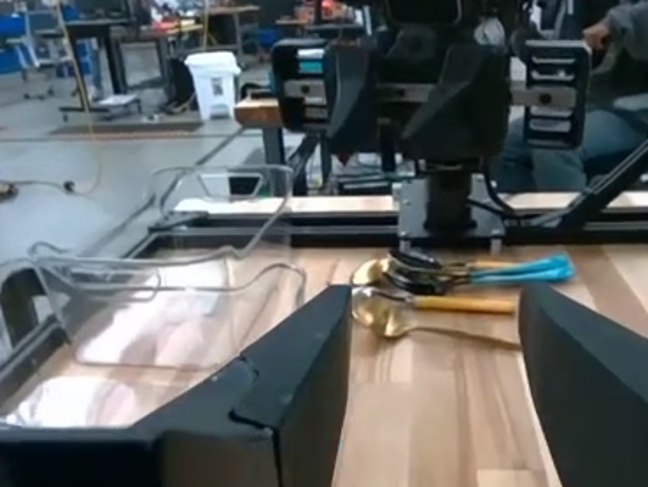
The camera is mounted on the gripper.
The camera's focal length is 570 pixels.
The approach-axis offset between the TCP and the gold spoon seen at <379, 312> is 38.0 centimetres.
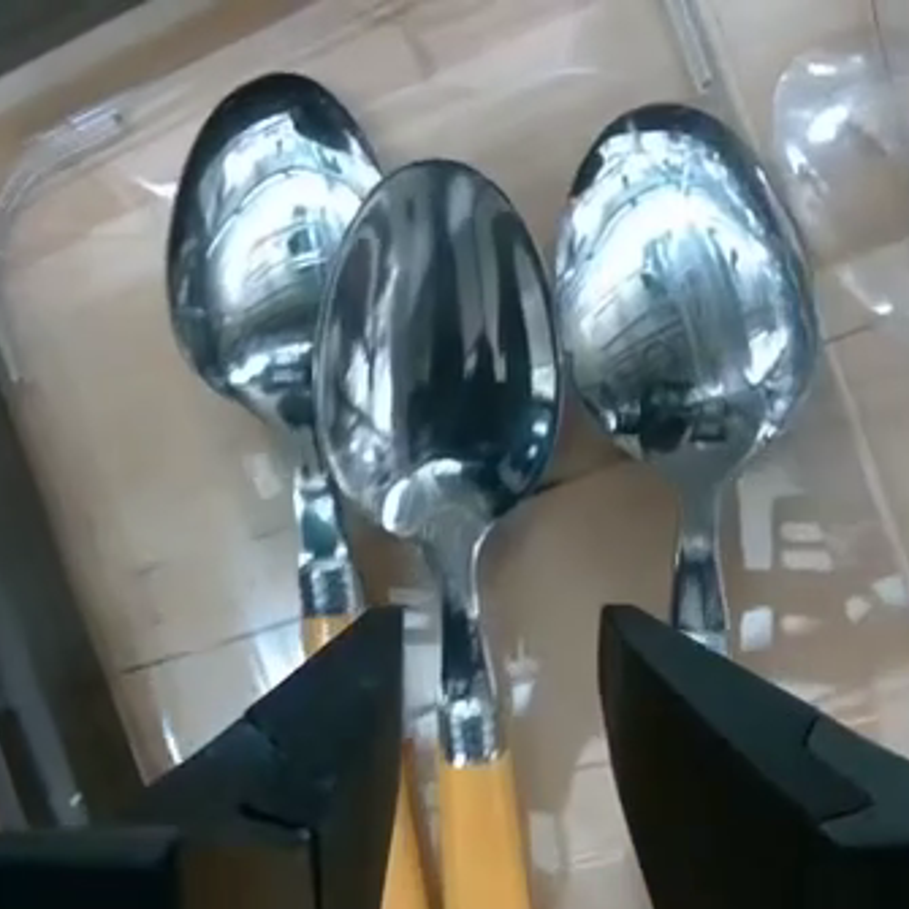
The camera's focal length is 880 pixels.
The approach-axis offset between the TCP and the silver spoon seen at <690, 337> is 3.5 centimetres.
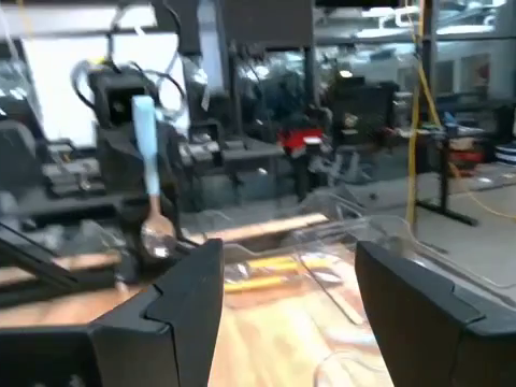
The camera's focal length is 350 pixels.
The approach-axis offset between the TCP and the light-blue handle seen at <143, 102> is 24.6 centimetres.
